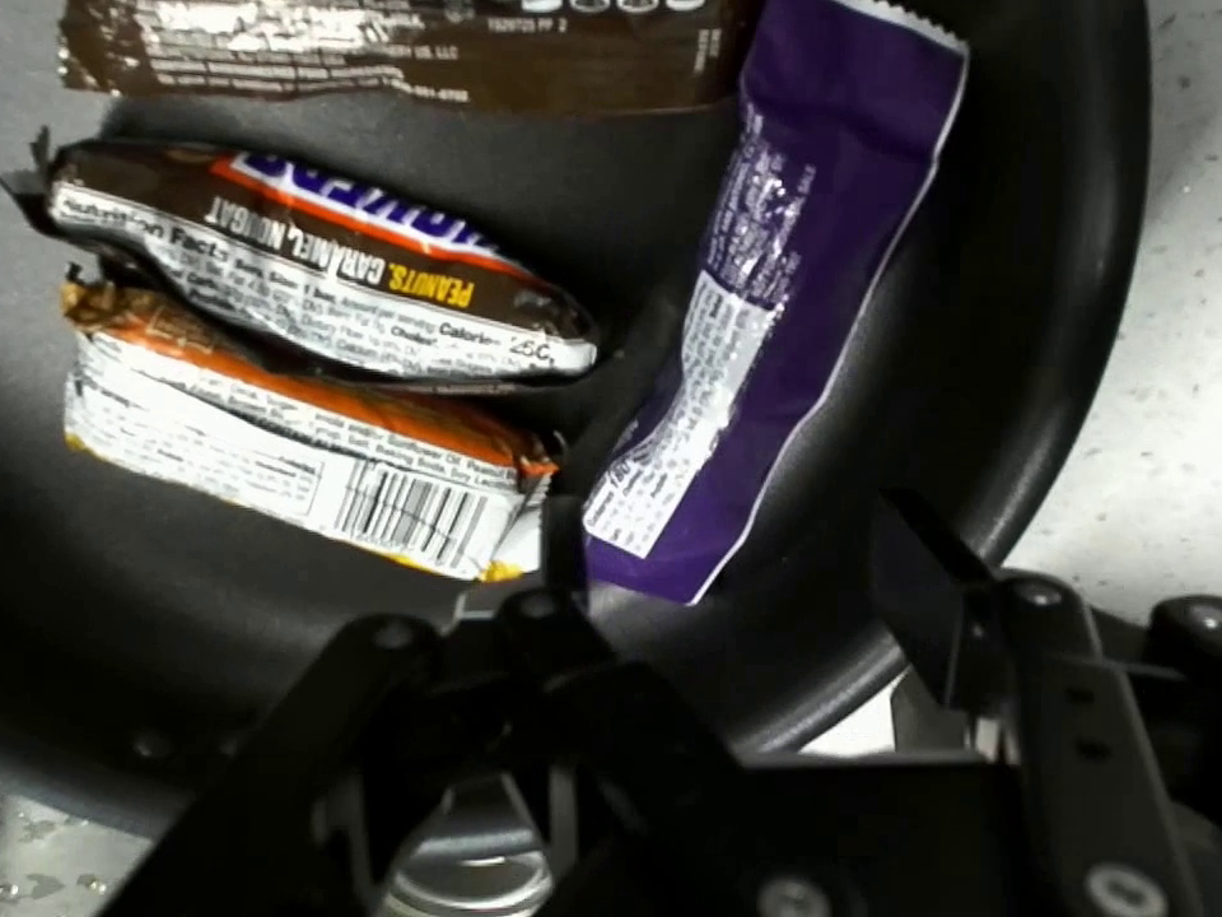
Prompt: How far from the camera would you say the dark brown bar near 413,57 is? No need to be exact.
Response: 16 cm

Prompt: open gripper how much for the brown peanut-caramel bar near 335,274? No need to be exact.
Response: 4 cm

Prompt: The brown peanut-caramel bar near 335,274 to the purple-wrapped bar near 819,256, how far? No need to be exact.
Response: 10 cm

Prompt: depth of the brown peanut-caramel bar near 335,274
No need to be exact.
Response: 20 cm

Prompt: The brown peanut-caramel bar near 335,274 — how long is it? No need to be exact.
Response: 11 cm

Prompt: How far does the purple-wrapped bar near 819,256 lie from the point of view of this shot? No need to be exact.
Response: 18 cm

